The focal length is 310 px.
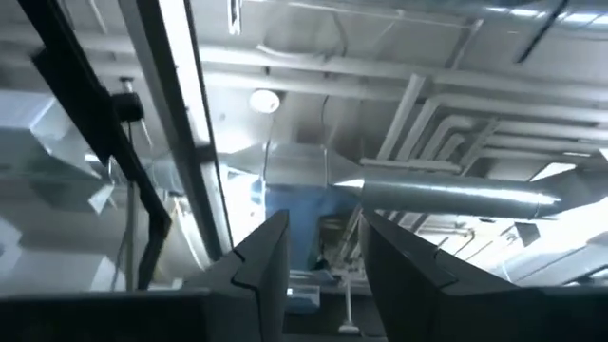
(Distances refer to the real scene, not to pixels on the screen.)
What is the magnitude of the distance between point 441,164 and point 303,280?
2124 mm

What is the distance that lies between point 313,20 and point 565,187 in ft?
6.93

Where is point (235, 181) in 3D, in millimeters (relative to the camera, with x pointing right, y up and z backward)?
(-477, -82, -2185)

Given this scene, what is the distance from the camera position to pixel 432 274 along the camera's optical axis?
65 millimetres

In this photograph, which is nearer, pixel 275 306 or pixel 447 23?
pixel 275 306

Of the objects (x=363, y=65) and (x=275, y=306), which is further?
(x=363, y=65)

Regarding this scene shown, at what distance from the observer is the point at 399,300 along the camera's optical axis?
0.08 m

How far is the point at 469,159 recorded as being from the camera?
7.413ft

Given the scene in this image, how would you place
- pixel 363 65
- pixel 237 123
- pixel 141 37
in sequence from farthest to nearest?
pixel 237 123 → pixel 363 65 → pixel 141 37

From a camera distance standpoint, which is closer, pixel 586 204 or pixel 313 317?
pixel 586 204

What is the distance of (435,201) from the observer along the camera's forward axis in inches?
87.05

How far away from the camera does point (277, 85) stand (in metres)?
1.95

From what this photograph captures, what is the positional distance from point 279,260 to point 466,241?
3.95 meters

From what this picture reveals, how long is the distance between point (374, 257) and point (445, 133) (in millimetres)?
2239

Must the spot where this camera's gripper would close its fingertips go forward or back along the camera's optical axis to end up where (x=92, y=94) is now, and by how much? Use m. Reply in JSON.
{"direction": "forward", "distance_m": 0.434}

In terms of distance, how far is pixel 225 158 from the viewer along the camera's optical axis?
2318mm

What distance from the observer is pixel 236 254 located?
7.1 cm

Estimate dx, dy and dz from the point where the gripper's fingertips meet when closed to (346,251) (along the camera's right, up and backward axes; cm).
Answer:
(51.3, -95.9, -362.5)

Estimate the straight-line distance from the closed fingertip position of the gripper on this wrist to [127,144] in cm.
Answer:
67.2

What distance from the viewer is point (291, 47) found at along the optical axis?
173.4cm

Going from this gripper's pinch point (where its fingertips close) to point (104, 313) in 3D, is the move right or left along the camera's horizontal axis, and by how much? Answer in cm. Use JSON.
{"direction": "left", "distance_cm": 3.3}

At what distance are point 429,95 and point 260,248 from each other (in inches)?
80.70

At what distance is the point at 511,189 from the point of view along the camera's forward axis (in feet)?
7.13

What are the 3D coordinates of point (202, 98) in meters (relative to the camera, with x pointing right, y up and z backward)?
(-0.411, 0.295, -1.268)

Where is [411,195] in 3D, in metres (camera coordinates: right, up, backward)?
(0.778, -0.178, -2.206)

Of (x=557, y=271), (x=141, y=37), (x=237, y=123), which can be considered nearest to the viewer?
(x=141, y=37)

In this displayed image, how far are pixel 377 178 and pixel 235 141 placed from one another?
1.13 metres
